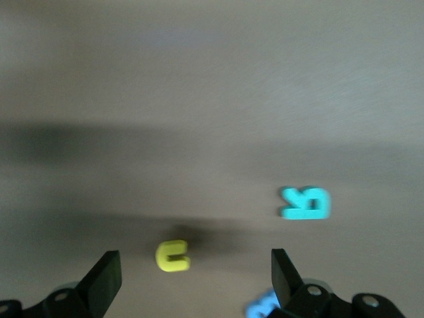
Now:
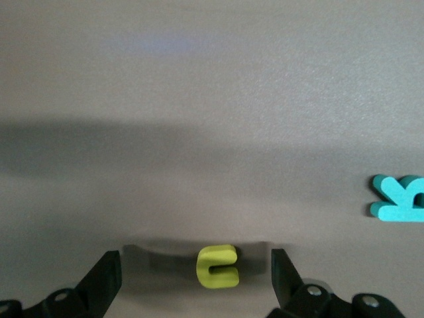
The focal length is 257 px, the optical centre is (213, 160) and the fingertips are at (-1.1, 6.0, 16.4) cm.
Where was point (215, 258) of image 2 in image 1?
[170, 250]
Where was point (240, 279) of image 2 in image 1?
[191, 264]
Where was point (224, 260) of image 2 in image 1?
[177, 251]
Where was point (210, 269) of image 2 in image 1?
[167, 257]
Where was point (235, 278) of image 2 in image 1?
[186, 264]
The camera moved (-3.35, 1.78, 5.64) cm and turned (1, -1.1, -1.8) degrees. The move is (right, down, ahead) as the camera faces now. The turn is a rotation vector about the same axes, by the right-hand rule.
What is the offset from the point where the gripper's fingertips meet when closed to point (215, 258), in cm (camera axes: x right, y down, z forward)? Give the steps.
Same point in image 1: (170, 250)
Lens distortion: small
Corrected for the turn = (170, 250) rotated by (-1, 1.1, 1.8) degrees = (172, 253)
Parallax in x = 172 − 215 = -43 px
Pixels from centre = 172 − 213 = -41 px
Depth = (focal length × move right − pixels from centre × move ahead) ÷ parallax = (257 × (-3.35) − (-41) × 5.64) ÷ (-43) = (-860.95 − (-231.24)) ÷ (-43) = -629.71 ÷ (-43) = 14.6 cm
Right of the camera = (x − centre x) × depth ÷ focal length = (215 − 213) × 14.6 ÷ 257 = 0.1 cm
Down from the camera = (y − centre y) × depth ÷ focal length = (258 − 160) × 14.6 ÷ 257 = 5.6 cm
From the fingertips = (right, down, depth) − fingertips = (0.1, 5.6, 14.6) − (-1.1, 6.0, 16.4) = (1.2, -0.4, -1.8) cm
Would closing now pinch that exact spot? yes
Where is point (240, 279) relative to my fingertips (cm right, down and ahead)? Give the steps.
Same point in image 1: (191, 264)
Lens distortion: small
Corrected for the turn = (191, 264) rotated by (-1, 1.1, 1.8) degrees = (192, 268)
Parallax in x = 192 − 240 = -48 px
Pixels from centre = 192 − 213 = -21 px
Depth = (focal length × move right − pixels from centre × move ahead) ÷ parallax = (257 × (-3.35) − (-21) × 5.64) ÷ (-48) = (-860.95 − (-118.44)) ÷ (-48) = -742.51 ÷ (-48) = 15.5 cm
Right of the camera = (x − centre x) × depth ÷ focal length = (240 − 213) × 15.5 ÷ 257 = 1.6 cm
Down from the camera = (y − centre y) × depth ÷ focal length = (279 − 160) × 15.5 ÷ 257 = 7.2 cm
From the fingertips = (right, down, depth) − fingertips = (1.6, 7.2, 15.5) − (-1.1, 6.0, 16.4) = (2.7, 1.2, -0.9) cm
Would closing now pinch that exact spot? maybe
